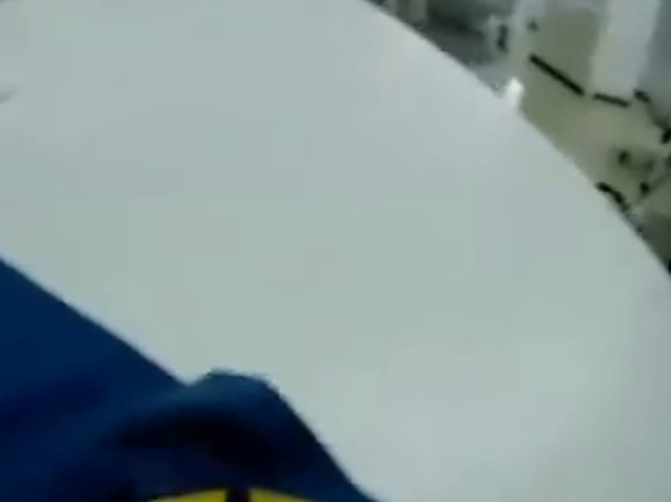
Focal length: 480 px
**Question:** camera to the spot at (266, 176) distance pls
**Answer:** ~10.3in

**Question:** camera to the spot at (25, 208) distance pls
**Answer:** ~8.4in

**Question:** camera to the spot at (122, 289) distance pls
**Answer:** ~7.2in

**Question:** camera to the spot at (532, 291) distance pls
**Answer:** ~8.9in

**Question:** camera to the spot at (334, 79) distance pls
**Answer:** ~15.5in

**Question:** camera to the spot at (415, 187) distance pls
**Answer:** ~10.9in

